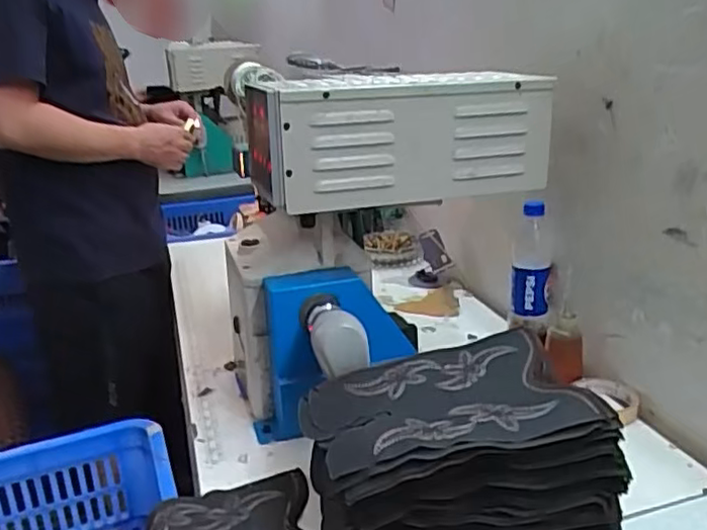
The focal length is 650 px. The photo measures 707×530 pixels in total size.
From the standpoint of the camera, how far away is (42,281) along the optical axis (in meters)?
1.330

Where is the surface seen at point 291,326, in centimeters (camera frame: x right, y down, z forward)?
(-7.5, 7.4, 79.7)

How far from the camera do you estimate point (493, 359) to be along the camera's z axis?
2.159 feet

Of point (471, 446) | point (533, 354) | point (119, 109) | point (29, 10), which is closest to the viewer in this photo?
point (471, 446)

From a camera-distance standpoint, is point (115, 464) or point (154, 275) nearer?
point (115, 464)

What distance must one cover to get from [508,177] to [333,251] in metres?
0.235

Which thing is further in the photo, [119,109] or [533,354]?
[119,109]

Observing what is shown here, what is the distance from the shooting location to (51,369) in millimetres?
1360

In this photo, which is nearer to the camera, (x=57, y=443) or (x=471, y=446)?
(x=471, y=446)

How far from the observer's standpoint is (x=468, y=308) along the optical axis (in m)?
1.159

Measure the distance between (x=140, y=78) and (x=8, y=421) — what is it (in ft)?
5.154

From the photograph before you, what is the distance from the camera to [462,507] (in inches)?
22.10

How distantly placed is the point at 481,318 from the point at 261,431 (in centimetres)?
46.2

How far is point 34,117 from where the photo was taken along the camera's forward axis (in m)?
1.147

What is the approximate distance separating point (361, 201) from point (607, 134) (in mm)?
349

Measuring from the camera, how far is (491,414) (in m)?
0.586

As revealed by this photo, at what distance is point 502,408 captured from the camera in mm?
592

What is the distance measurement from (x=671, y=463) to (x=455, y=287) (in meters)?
0.579

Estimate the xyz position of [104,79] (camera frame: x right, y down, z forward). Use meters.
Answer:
(-0.481, -0.359, 1.267)

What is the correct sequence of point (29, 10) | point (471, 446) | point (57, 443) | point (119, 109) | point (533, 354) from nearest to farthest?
point (471, 446)
point (533, 354)
point (57, 443)
point (29, 10)
point (119, 109)

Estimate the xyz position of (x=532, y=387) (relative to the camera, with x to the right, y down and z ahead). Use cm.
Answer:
(16.8, 11.5, 61.3)

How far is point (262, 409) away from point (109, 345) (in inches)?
21.61

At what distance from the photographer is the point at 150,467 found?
2.789ft
